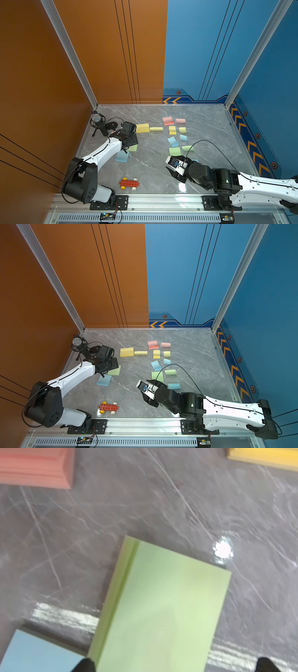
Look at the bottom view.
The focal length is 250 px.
estimated depth of pixel (111, 508) = 17.2 cm
pixel (34, 638) to pixel (111, 508) dist = 9.2 cm
depth of pixel (112, 492) = 17.1 cm
distance between pixel (213, 584) and pixel (9, 545) = 13.7 cm
